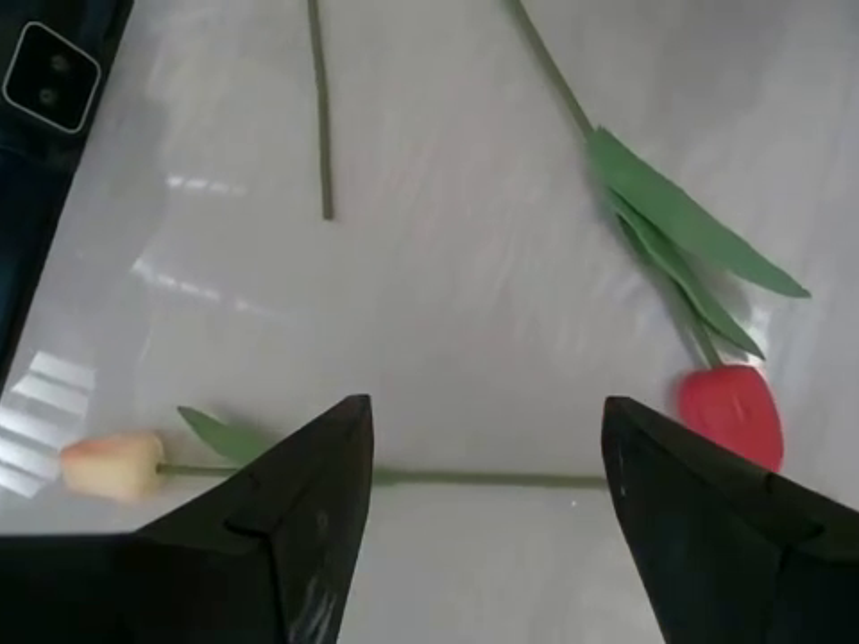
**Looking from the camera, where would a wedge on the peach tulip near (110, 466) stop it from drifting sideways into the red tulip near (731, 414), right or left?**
right

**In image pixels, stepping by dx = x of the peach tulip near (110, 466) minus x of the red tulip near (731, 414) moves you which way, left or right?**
left

